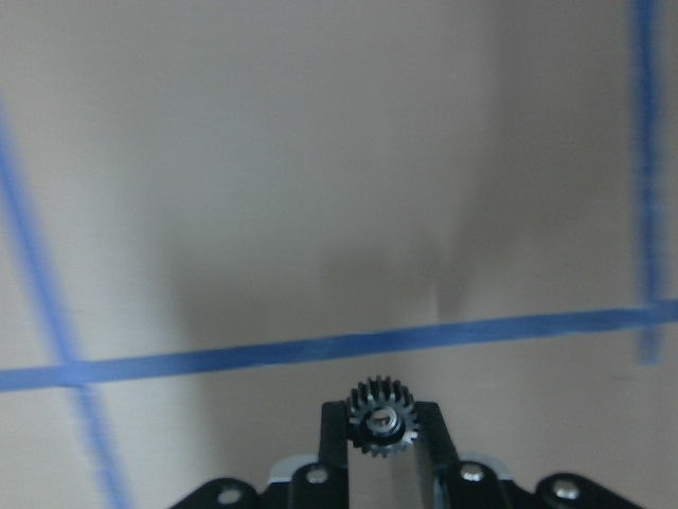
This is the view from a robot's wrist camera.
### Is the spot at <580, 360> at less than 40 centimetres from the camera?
yes

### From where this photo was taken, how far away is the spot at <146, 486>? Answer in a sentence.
The distance between the camera and the spot at <146, 486> comes out to 22.7 centimetres.

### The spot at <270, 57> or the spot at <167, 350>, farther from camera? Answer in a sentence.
Comparing the spot at <270, 57> with the spot at <167, 350>, the object at greater depth is the spot at <167, 350>.

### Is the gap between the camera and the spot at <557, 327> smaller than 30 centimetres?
yes

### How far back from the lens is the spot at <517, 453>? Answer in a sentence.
From where the picture was taken, the spot at <517, 453> is about 22.0 centimetres away.

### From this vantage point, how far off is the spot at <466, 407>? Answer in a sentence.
From where the picture was taken, the spot at <466, 407> is about 21.5 centimetres away.

